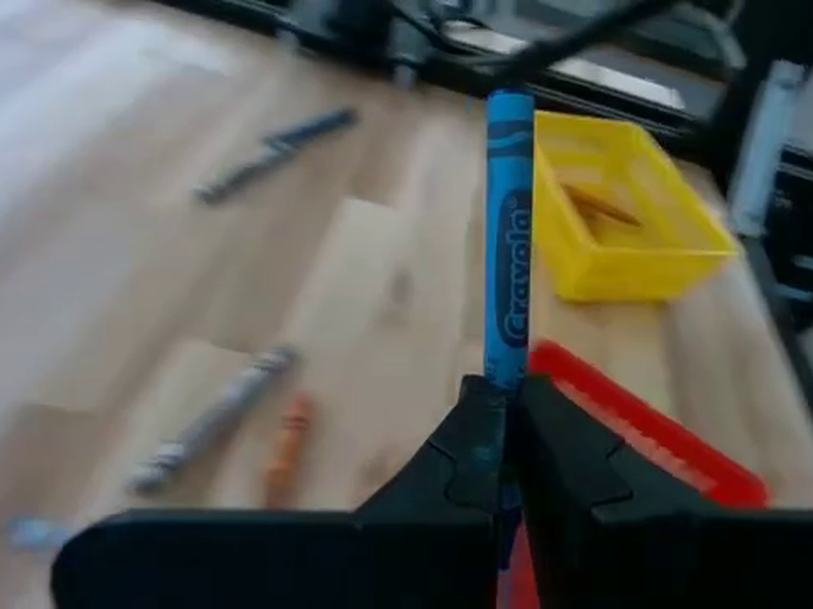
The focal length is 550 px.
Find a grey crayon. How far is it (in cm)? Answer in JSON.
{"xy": [273, 364], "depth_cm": 26.1}
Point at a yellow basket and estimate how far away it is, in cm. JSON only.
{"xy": [615, 261], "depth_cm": 31.6}
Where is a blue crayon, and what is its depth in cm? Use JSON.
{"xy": [510, 104], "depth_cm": 9.3}
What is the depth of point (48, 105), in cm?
35.5
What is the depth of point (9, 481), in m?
0.20
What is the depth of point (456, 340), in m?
0.31
